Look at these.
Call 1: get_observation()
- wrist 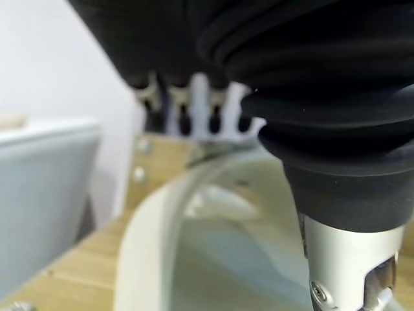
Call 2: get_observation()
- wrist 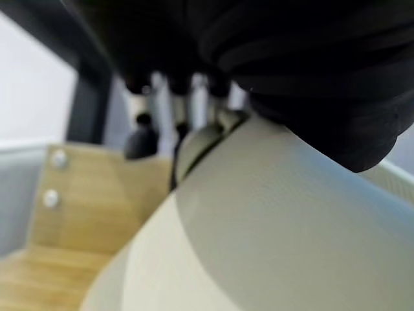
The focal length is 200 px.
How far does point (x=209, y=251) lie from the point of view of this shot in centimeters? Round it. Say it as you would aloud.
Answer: seven centimetres
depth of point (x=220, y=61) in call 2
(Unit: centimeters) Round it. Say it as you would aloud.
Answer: seven centimetres
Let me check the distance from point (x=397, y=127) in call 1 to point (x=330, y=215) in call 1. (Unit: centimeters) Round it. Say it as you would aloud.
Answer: four centimetres
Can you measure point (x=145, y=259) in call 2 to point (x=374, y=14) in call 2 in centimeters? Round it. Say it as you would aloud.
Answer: eleven centimetres
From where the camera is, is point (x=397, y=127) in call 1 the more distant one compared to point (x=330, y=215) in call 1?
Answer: no
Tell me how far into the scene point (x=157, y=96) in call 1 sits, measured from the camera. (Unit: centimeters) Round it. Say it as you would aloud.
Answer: thirteen centimetres
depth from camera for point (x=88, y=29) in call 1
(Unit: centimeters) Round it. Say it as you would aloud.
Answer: eight centimetres
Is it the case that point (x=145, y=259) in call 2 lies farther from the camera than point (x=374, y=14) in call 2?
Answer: yes
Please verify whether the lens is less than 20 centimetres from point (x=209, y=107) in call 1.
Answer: yes
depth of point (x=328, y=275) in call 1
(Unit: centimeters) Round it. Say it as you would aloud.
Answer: nine centimetres
